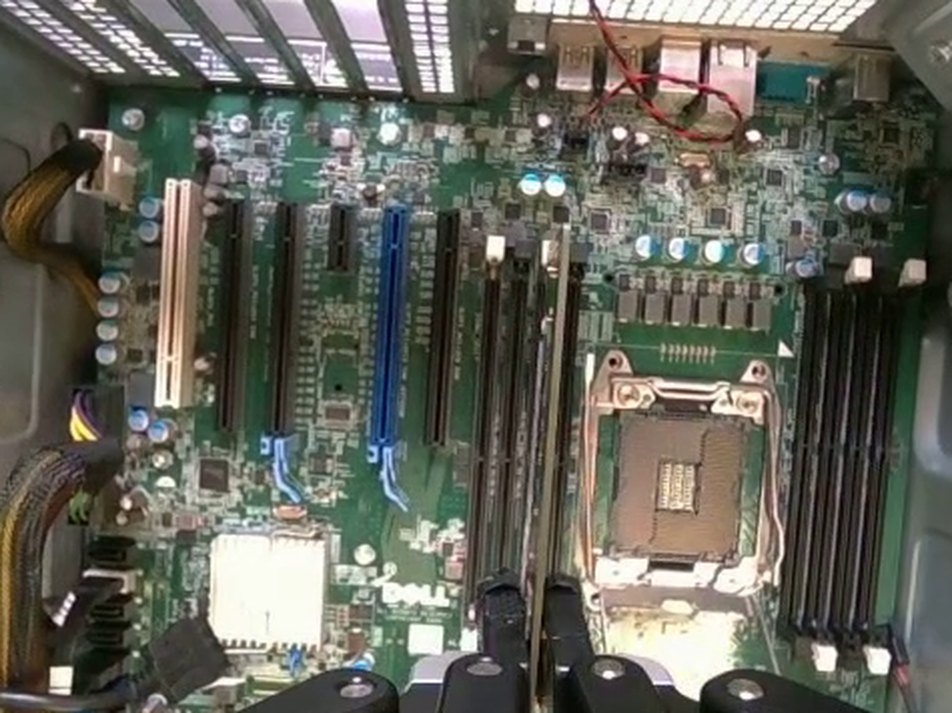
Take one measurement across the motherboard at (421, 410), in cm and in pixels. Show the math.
True span ≈ 30.7 cm
Endpoints: (124, 423), (913, 391)
Span in pixels = √((913 - 124)² + (423 - 391)²) = 790 px
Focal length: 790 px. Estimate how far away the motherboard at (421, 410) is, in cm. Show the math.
Depth = focal length · true span / span in pixels = 790 · 30.7 / 790 = 30.7 cm
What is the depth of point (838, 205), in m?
0.304
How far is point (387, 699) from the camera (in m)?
0.101
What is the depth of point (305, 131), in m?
0.305
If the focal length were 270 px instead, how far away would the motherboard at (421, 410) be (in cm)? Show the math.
Depth = focal length · true span / span in pixels = 270 · 30.7 / 790 = 10.5 cm
